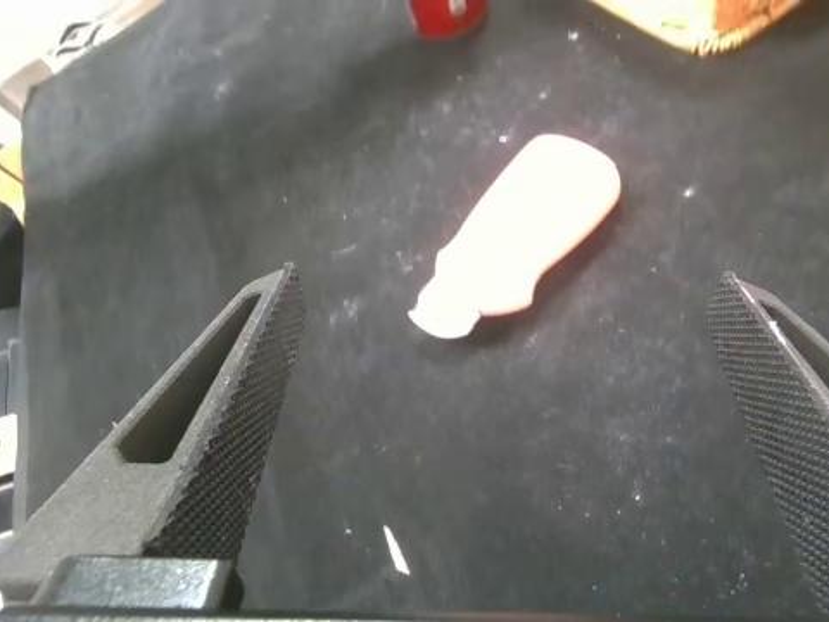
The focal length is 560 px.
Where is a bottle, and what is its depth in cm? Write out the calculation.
Location: (550, 197)
Endpoints: (435, 336), (592, 147)
Apparent size = √((592 − 435)² + (336 − 147)²) = 246 px
True size ≈ 11.9 cm
Distance = focal length × true size ÷ apparent size = 560 × 11.9 ÷ 246 = 27.1 cm
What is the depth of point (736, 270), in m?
0.24
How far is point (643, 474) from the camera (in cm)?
21.4
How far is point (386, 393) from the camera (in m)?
0.27
